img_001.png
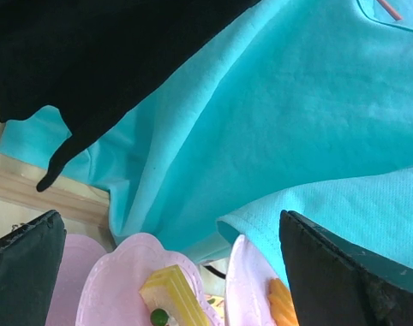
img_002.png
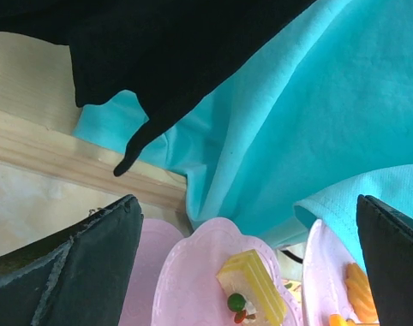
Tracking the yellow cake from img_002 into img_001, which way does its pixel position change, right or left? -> left
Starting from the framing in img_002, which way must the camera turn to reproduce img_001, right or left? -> right
